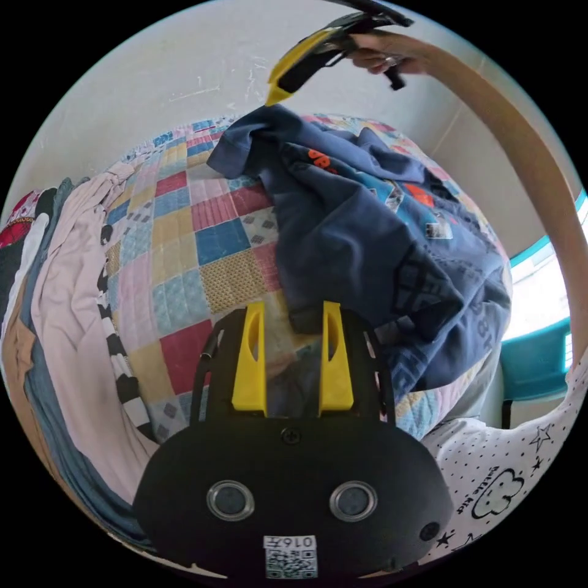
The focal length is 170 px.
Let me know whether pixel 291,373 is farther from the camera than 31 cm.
no

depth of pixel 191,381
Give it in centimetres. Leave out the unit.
16

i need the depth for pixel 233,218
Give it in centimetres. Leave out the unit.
23

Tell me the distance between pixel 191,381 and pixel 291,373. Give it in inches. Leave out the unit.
4

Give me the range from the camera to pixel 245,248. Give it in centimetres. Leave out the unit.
21

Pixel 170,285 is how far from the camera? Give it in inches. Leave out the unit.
7

